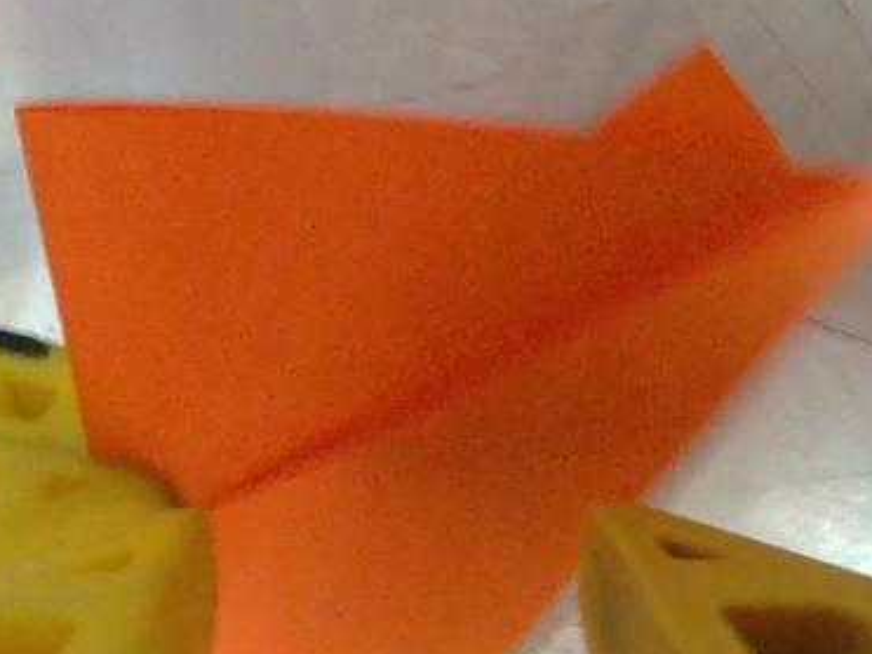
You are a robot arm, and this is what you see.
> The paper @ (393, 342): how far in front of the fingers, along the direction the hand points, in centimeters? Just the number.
1.8
